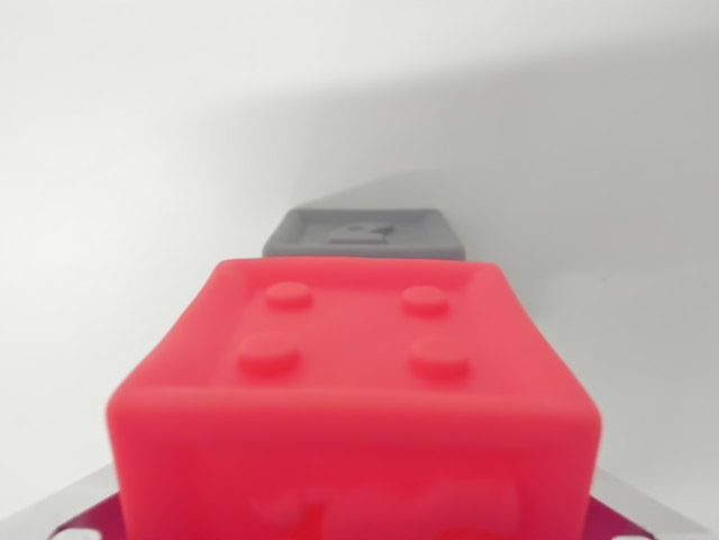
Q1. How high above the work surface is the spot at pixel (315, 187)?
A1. 0.000 m

